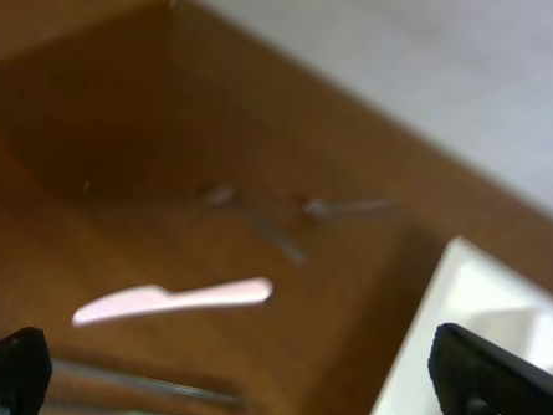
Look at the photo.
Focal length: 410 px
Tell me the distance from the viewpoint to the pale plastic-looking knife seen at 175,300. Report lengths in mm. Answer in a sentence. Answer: I'd estimate 360 millimetres.
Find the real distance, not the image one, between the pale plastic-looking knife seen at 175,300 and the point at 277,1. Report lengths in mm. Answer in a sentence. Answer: My estimate is 465 millimetres.
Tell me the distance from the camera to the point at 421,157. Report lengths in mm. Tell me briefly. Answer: Approximately 566 millimetres.
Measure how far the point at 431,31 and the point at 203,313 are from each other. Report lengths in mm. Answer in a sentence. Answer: They're about 430 millimetres apart.
